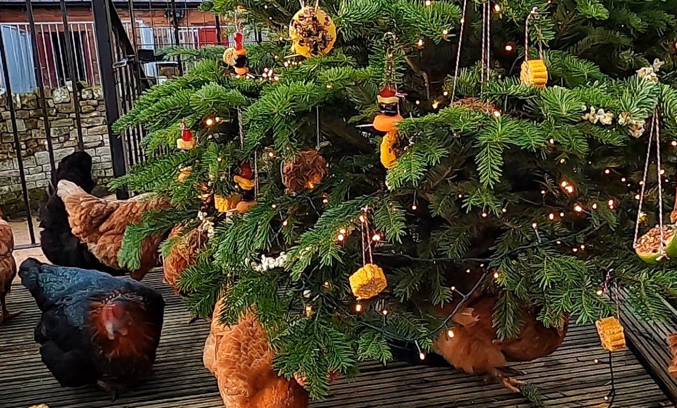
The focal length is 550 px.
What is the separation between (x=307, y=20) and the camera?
1038 millimetres

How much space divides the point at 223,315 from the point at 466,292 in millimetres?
683

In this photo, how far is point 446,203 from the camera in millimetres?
1251

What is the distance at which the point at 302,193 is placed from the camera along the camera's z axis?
139 cm

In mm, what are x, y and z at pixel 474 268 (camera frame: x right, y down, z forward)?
(388, 180, 1583)

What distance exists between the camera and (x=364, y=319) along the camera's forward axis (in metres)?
1.41

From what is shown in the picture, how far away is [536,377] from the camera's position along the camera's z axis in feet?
5.69

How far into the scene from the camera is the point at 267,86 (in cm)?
116

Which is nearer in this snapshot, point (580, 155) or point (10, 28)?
point (580, 155)

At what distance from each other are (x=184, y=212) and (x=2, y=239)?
3.09ft

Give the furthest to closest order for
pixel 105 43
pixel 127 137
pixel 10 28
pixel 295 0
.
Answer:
1. pixel 10 28
2. pixel 127 137
3. pixel 105 43
4. pixel 295 0

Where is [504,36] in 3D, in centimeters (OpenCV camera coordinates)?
(39, -39, 125)

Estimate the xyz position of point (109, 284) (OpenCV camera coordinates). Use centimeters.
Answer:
(-74, 26, 181)

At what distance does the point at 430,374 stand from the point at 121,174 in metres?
1.82

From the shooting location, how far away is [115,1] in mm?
5974

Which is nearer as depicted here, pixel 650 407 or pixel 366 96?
pixel 366 96

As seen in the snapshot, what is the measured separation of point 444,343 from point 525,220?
49cm

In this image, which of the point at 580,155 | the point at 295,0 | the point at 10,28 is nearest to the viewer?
the point at 580,155

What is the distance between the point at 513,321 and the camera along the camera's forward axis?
4.55 feet

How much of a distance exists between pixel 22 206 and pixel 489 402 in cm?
578

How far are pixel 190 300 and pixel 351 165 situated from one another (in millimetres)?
549

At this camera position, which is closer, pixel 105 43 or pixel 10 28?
pixel 105 43

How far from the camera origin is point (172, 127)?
1250 mm
